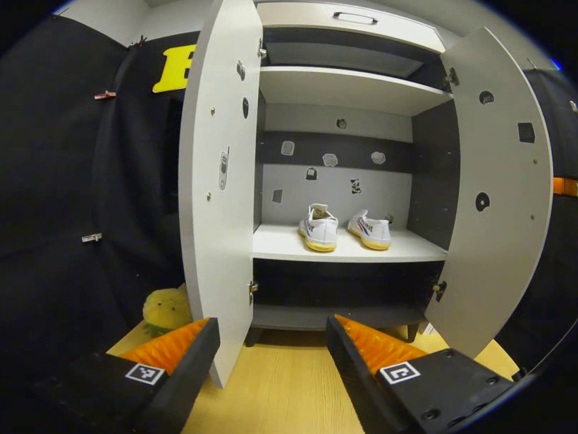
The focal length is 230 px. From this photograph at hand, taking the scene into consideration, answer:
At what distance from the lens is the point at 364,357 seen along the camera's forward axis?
8.8 centimetres

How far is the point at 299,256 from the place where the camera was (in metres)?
0.436

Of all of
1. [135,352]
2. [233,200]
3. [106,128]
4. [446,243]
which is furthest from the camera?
[106,128]

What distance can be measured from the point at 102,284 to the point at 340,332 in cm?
104.9

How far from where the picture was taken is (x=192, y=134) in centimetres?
16.9

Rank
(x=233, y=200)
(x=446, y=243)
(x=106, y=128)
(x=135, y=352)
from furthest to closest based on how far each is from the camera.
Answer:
(x=106, y=128)
(x=446, y=243)
(x=233, y=200)
(x=135, y=352)

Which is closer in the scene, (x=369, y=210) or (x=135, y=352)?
(x=135, y=352)

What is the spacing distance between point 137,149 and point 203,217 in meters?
0.788

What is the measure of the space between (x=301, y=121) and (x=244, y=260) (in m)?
0.533

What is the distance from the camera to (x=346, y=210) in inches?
27.74

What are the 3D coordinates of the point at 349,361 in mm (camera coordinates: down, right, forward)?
(83, 33, 90)

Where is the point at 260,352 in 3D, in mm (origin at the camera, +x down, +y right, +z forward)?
(388, -63, 470)

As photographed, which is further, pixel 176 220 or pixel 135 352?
pixel 176 220

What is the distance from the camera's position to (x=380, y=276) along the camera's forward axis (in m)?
0.699

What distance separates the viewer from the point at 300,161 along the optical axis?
2.265 feet

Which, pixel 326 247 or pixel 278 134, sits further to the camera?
pixel 278 134

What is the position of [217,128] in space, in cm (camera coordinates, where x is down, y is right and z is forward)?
(-11.1, -7.7, 22.0)

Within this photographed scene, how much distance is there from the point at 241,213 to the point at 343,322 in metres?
0.258

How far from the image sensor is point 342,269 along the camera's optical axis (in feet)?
2.320

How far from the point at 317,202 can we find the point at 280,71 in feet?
1.472

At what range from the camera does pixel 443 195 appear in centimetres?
46.1

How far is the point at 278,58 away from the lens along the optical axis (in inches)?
22.07

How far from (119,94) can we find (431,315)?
1.436 m
